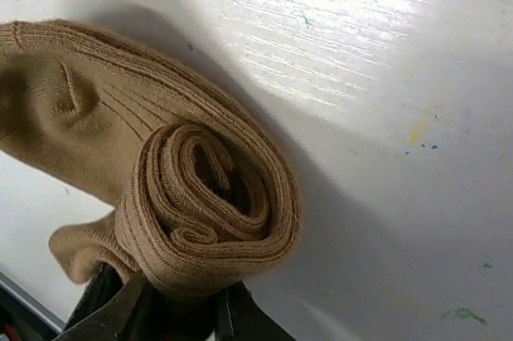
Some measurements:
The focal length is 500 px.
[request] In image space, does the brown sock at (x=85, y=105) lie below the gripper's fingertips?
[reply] no
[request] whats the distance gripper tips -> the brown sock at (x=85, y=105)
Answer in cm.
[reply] 5.8 cm
